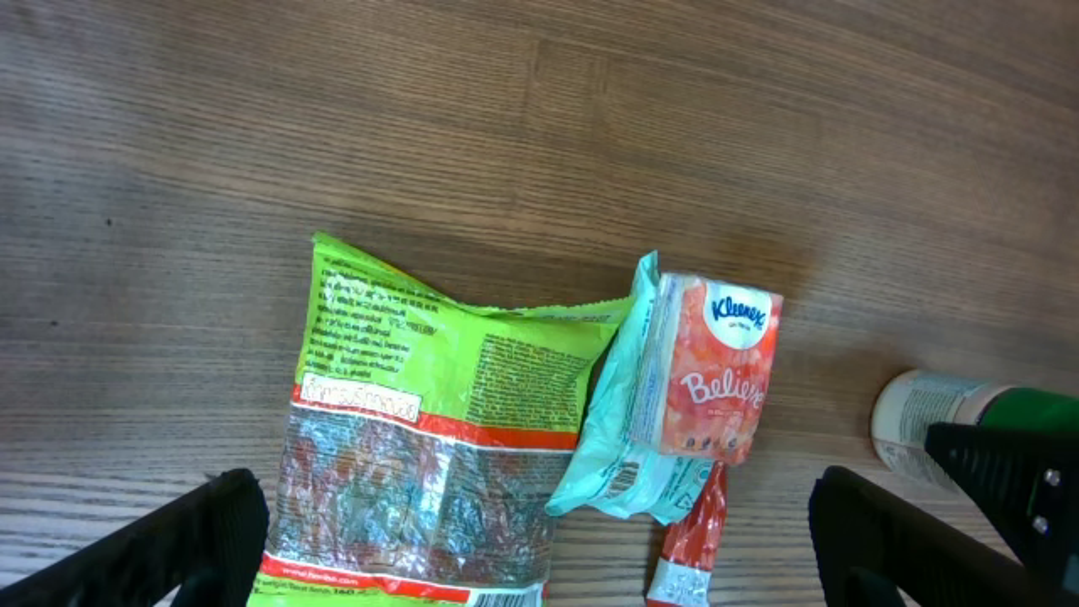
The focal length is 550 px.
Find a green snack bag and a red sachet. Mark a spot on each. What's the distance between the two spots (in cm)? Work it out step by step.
Green snack bag: pixel (424, 456), depth ≈ 23.3 cm
Red sachet: pixel (692, 553), depth ≈ 28.4 cm
Difference across the image ≈ 14.4 cm
Depth difference = 28.4 − 23.3 = 5.1 cm
Total distance = √(difference across the image² + depth difference²) = √(14.4² + 5.1²) = 15.3 cm
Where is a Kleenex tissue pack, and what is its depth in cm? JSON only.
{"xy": [717, 371], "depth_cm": 21.8}
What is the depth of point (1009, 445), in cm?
23.7
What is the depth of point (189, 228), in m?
0.228
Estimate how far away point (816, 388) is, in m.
0.318
